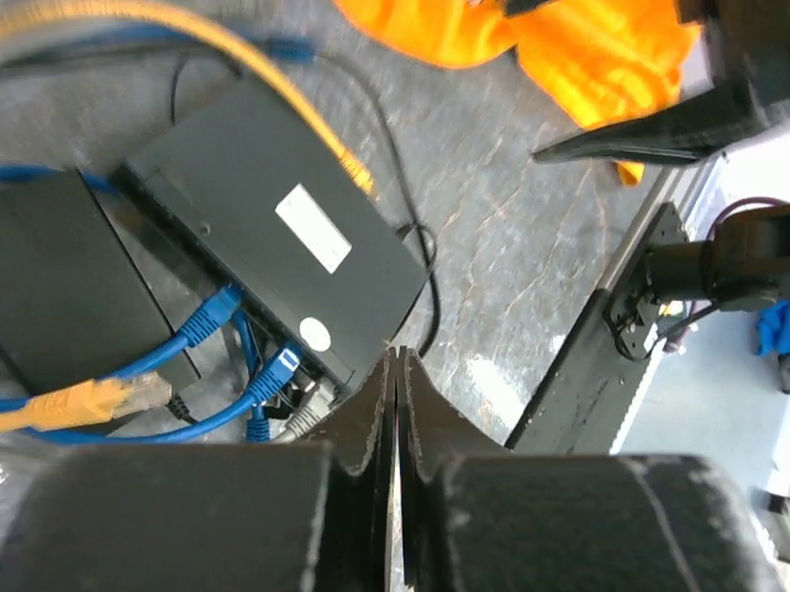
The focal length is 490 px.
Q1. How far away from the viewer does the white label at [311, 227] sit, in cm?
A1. 25.9 cm.

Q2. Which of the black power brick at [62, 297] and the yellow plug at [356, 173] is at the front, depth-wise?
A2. The black power brick.

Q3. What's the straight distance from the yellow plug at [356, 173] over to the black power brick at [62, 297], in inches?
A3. 6.6 in.

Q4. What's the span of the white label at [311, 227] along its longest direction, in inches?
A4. 1.8 in.

